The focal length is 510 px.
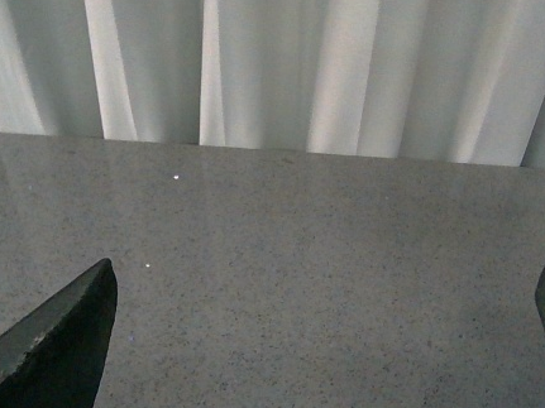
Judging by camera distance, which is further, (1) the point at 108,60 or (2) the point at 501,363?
(1) the point at 108,60

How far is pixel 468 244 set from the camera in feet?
1.736

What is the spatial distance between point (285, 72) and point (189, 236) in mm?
247

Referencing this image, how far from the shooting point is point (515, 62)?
22.18 inches

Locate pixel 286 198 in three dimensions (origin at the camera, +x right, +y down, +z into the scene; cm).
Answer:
(1.6, -0.6, 59.1)

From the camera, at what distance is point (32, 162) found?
640 mm

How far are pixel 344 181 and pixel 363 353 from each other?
0.851 feet

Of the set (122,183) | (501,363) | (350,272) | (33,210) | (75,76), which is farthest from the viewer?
(75,76)

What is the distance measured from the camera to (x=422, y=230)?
547 mm

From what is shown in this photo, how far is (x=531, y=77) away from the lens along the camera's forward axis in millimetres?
579

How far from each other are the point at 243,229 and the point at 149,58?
0.254 m

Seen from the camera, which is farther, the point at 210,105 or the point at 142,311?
the point at 210,105

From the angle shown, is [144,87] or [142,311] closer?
[142,311]

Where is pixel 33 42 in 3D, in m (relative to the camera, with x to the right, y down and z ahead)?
(-0.299, -0.203, 0.619)

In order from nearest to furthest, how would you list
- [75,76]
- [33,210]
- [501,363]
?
[501,363], [33,210], [75,76]

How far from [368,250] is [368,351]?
0.127 m

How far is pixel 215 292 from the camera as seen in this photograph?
0.466 meters

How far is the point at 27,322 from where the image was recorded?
7.9 centimetres

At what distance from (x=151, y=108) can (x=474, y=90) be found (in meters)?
0.412

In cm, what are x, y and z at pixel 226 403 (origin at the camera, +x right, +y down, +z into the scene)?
(-3.3, 14.5, 37.6)

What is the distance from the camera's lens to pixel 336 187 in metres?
0.612

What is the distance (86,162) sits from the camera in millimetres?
644

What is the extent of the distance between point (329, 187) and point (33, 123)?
0.411 metres
